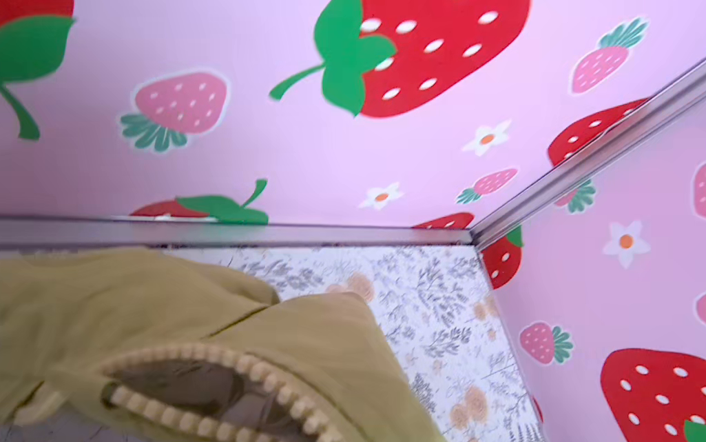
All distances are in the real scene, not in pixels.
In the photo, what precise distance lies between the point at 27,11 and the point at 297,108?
19.0 centimetres

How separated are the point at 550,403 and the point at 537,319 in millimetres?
128

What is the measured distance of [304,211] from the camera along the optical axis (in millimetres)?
582

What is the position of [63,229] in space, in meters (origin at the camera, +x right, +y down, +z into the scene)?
(-0.260, 0.010, 0.443)

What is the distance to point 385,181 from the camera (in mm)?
579

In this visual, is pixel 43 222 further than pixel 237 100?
Yes

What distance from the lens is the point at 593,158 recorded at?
0.652 m

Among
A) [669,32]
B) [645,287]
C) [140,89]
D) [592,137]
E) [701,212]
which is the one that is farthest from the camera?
[592,137]

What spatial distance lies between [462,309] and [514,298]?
151 mm

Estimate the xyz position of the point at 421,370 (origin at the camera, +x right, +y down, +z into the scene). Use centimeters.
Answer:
(8.9, 18.3, 57.7)

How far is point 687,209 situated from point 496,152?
255mm

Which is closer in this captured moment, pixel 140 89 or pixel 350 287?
pixel 140 89

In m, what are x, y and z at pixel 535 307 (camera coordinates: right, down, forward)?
(0.305, 0.136, 0.736)

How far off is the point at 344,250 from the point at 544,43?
31.5 centimetres

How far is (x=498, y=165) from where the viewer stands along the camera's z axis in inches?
24.87

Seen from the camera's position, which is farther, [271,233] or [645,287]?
[645,287]

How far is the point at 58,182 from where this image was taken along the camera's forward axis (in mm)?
416

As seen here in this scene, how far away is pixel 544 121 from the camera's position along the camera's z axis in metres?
0.566

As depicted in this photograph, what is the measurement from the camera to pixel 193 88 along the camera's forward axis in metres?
0.374

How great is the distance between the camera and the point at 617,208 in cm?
63.9

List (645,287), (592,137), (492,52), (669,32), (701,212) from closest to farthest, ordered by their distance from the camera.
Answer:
(492,52), (669,32), (701,212), (645,287), (592,137)

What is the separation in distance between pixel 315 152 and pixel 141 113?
163 mm

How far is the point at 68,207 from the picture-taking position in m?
0.444
